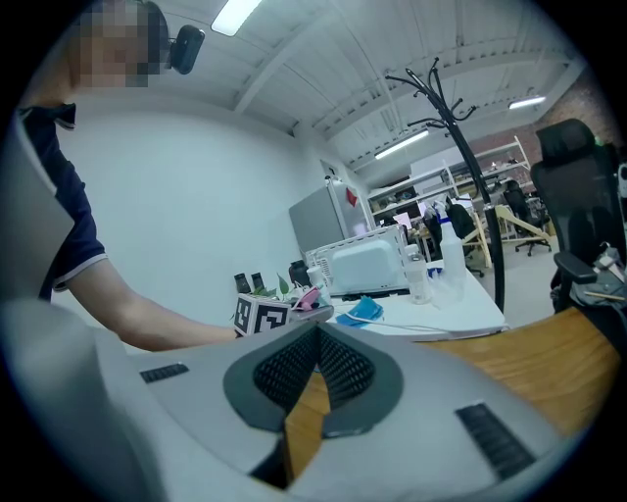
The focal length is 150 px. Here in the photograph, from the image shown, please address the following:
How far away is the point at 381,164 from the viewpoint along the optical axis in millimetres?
3262

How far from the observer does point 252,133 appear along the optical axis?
1279 millimetres

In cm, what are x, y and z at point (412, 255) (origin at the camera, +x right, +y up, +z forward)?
(29.0, -1.9, 39.3)

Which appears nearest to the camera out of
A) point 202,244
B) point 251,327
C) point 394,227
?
point 251,327

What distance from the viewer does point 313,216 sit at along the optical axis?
1.235 metres

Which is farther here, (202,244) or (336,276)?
(202,244)

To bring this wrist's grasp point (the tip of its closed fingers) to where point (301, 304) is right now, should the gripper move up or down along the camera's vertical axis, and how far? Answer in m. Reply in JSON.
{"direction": "down", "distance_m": 0.074}

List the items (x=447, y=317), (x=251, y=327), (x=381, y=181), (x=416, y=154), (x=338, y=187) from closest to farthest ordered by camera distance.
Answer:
(x=251, y=327), (x=447, y=317), (x=338, y=187), (x=416, y=154), (x=381, y=181)

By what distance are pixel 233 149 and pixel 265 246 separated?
0.943 m

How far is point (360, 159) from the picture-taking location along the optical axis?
3.241 metres

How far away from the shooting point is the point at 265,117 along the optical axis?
147.5 centimetres

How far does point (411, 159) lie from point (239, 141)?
11.779 feet

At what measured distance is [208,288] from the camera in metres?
0.768

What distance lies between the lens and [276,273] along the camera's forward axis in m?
1.167

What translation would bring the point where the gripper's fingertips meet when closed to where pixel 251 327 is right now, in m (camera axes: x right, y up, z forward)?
(-0.089, -0.065, 0.089)

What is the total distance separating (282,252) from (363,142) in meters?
2.935

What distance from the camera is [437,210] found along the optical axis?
0.439 meters

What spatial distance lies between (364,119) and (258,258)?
244.2 cm

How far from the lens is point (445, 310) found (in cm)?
29.0

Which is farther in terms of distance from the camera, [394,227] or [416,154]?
[416,154]

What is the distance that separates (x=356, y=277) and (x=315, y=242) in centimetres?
72.2

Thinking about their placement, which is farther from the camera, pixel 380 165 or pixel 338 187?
pixel 380 165

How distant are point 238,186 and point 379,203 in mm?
3203

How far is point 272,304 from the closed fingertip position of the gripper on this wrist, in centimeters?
13.3

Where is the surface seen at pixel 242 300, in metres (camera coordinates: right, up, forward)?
(-0.125, -0.088, 0.232)

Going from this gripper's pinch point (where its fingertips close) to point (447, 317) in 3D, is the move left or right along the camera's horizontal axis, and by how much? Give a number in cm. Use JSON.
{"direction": "right", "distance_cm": 32.2}

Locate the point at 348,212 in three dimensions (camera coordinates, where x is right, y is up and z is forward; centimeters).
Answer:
(26.2, 29.3, 114.2)
